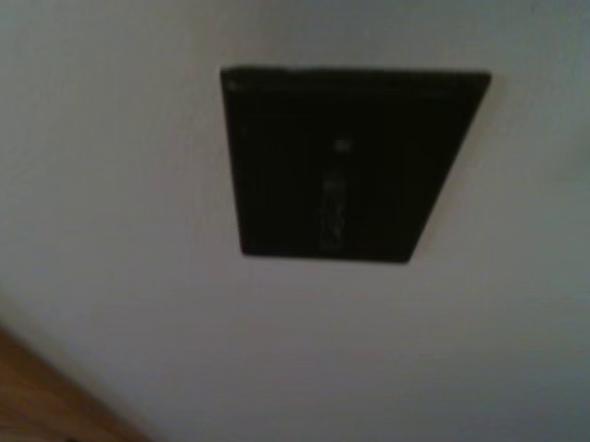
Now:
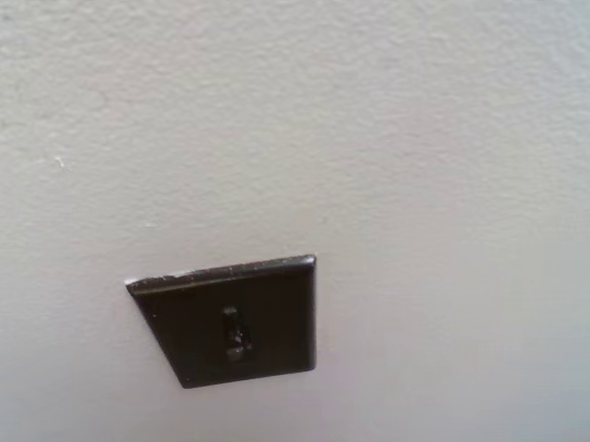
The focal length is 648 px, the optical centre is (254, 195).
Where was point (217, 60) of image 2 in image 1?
out of view
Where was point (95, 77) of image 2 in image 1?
out of view
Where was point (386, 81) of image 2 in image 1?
out of view
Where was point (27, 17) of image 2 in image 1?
out of view
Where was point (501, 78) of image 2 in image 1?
out of view
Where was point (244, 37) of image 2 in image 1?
out of view
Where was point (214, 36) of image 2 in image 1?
out of view
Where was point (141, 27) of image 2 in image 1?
out of view
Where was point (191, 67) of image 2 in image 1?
out of view
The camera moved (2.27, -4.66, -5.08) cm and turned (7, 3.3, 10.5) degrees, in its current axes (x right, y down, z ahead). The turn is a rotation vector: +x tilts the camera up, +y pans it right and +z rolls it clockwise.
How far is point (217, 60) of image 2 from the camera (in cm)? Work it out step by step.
In image 1: out of view, so can't triangulate
Depth by eye ≈ 16.2 cm
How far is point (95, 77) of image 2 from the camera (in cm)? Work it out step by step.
In image 1: out of view, so can't triangulate
Depth by eye ≈ 16.3 cm
